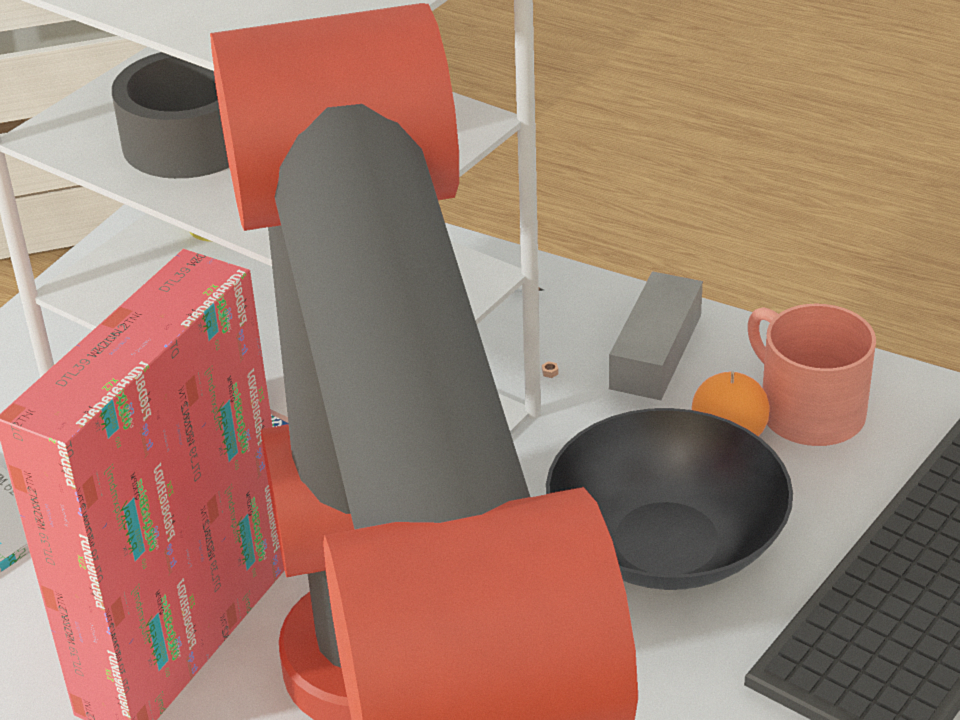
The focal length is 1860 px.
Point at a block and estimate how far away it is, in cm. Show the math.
Pixel: (655, 335)
Edges: (626, 321), (685, 348)
Span in the image = √((685 - 626)² + (348 - 321)²) = 65 px
True span ≈ 5.5 cm
Distance = focal length × true span / span in the image = 1860 × 5.5 / 65 = 157.4 cm
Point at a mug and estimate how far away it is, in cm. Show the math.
Pixel: (811, 391)
Edges: (811, 304), (811, 445)
Span in the image = 445 - 304 = 141 px
True span ≈ 11.4 cm
Distance = focal length × true span / span in the image = 1860 × 11.4 / 141 = 150.4 cm
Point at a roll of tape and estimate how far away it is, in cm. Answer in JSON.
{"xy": [172, 132], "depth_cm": 126.9}
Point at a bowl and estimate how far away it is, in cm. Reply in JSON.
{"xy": [678, 493], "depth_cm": 142.9}
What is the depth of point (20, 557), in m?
1.407
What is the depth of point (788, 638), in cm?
130.0
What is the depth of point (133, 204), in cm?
127.4
